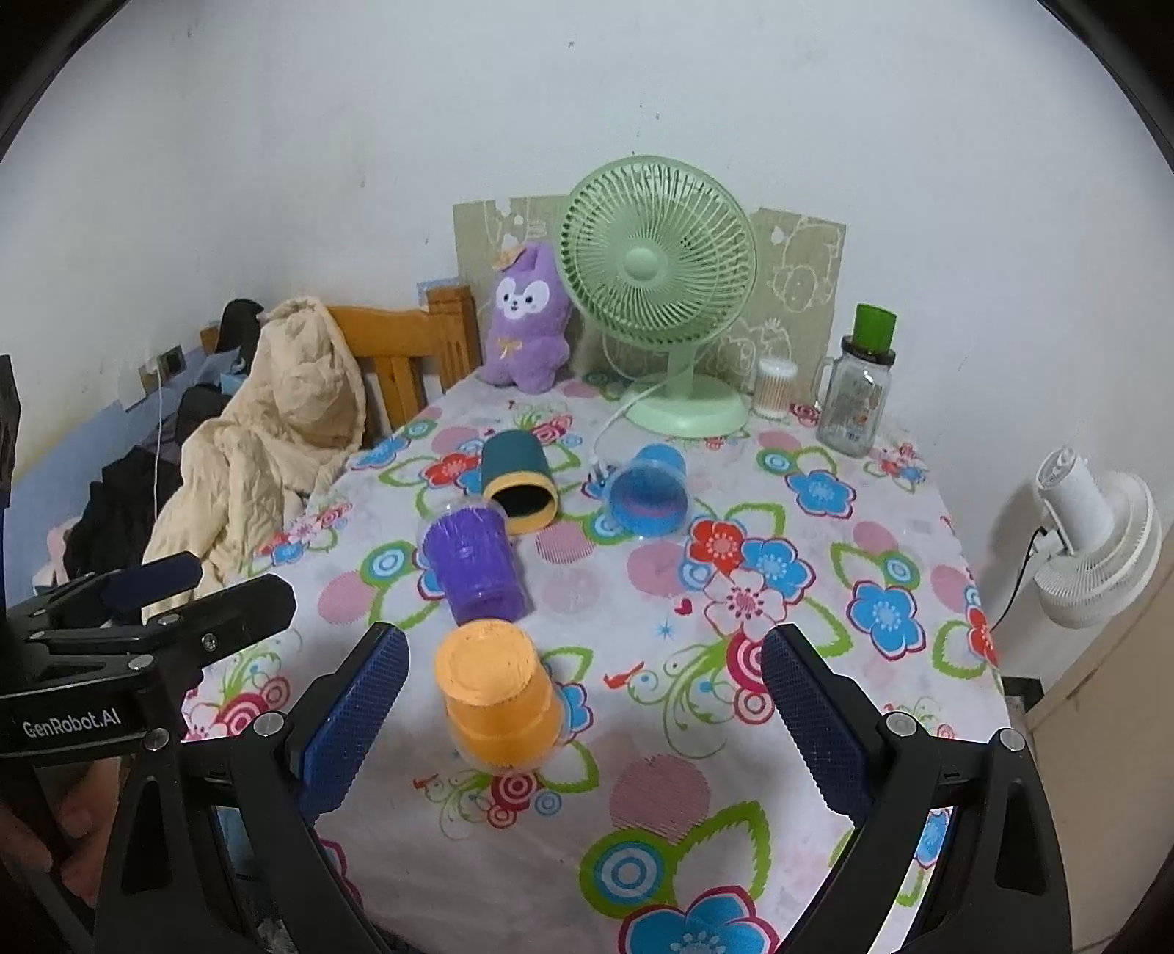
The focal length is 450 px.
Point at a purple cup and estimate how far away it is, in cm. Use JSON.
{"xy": [478, 565], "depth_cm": 30.2}
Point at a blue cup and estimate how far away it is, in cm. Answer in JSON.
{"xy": [649, 492], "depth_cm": 44.3}
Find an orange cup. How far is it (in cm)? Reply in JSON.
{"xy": [500, 696], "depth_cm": 20.0}
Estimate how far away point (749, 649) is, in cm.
30.2
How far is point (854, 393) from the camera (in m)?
0.462
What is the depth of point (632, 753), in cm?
24.7
